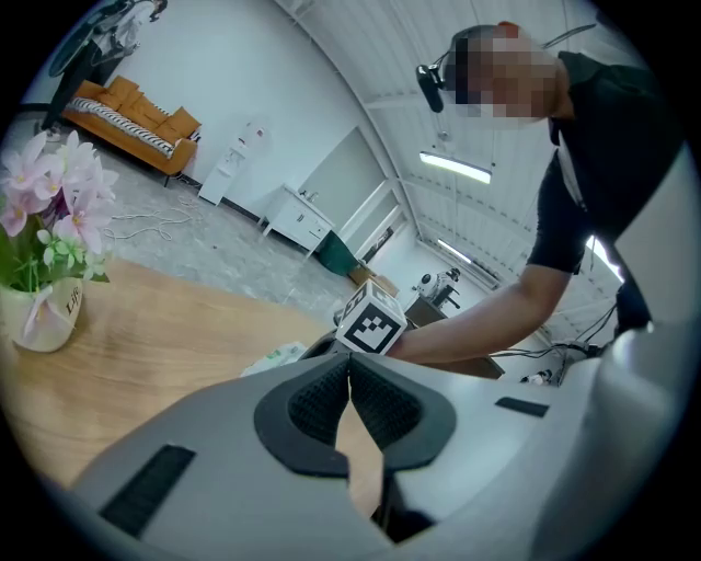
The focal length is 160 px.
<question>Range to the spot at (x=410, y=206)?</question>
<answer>It's about 445.3 cm away.</answer>
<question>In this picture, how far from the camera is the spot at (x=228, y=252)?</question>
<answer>126.4 cm.</answer>
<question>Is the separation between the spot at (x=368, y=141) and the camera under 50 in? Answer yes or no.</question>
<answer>no</answer>
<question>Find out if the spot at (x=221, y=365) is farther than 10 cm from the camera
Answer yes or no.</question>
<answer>yes</answer>
